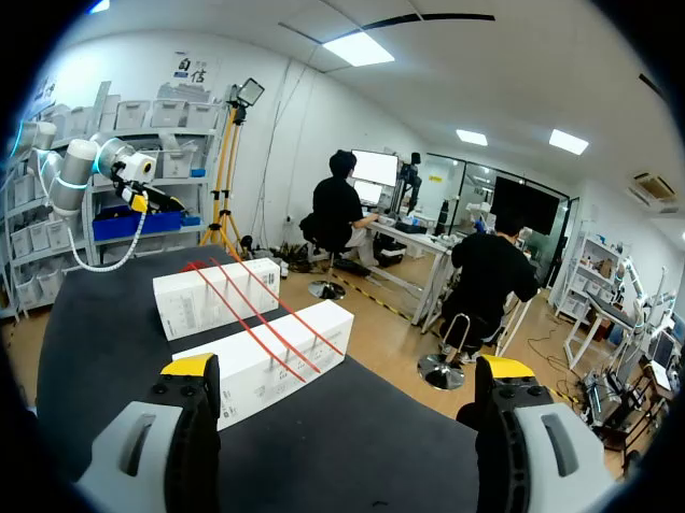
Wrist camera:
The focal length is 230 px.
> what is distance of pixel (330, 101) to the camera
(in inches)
110.4 inches or so.
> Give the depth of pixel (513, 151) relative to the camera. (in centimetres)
It's roughly 320.0 centimetres from the lens.
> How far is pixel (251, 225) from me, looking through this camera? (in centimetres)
Roughly 267.5 centimetres from the viewpoint.
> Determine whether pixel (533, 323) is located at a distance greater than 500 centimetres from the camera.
No.
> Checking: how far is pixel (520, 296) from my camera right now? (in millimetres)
Roughly 1039 millimetres from the viewpoint.
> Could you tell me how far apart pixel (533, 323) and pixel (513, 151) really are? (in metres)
I'd say 3.283 metres.
